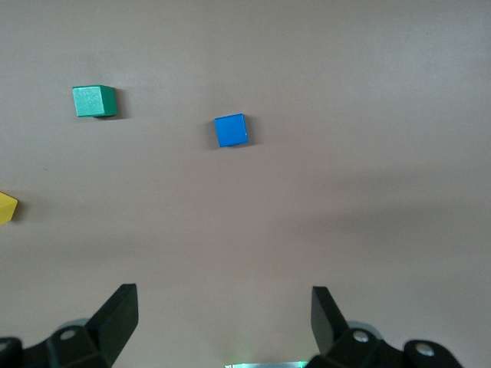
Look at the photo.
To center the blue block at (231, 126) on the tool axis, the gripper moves 1.3 cm to the left and 11.8 cm up.
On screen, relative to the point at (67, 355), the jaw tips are higher.
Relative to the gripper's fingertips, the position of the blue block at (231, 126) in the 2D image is higher.
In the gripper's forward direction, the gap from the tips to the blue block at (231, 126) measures 35.8 cm.
